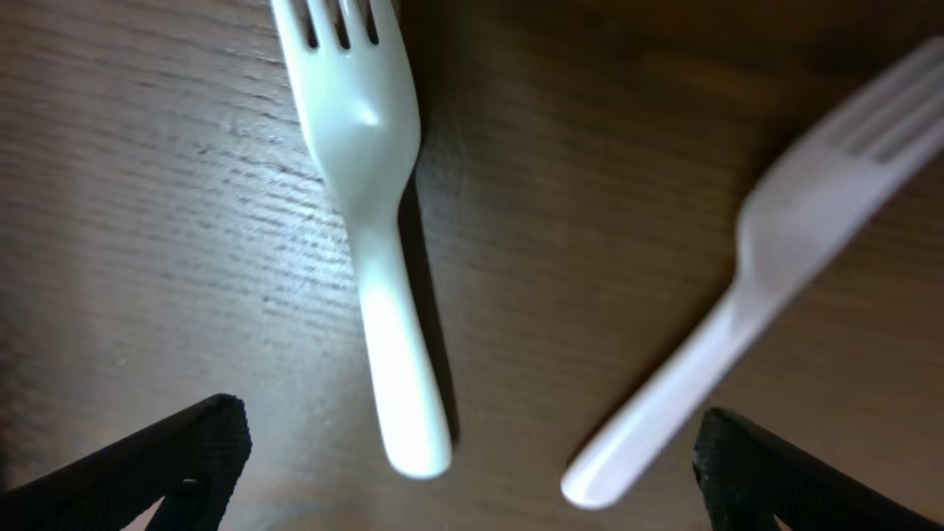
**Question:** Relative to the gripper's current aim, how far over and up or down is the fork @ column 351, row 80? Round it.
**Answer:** left by 2 centimeters; up by 6 centimeters

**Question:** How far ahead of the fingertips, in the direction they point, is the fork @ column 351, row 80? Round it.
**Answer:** 3 centimeters

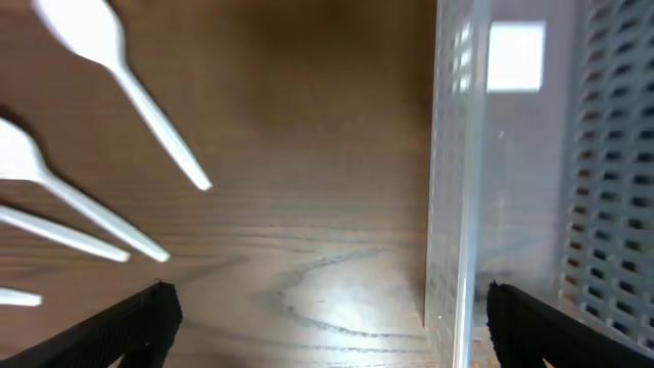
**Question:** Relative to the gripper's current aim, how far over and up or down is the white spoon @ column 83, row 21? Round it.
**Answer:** left by 16 centimeters; up by 7 centimeters

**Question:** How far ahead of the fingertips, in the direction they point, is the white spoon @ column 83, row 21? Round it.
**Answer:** 17 centimeters

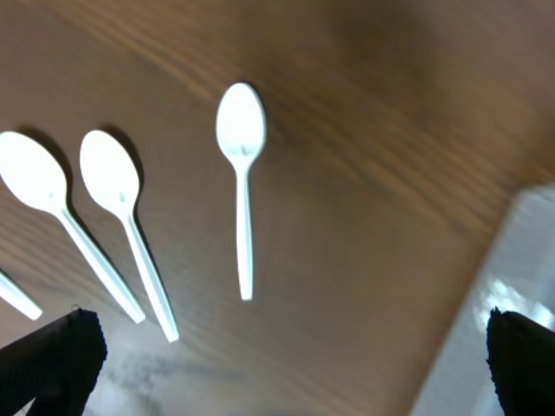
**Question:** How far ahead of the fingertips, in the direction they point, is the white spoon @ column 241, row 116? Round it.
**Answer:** 25 centimeters

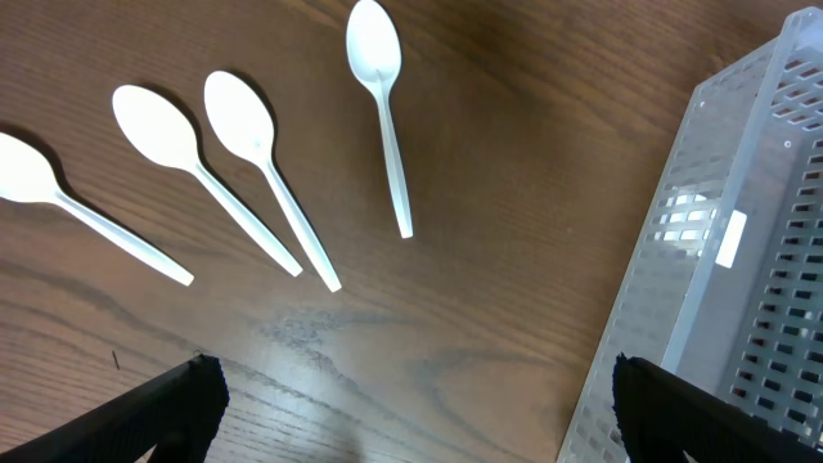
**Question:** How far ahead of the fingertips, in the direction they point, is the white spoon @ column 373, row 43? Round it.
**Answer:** 25 centimeters

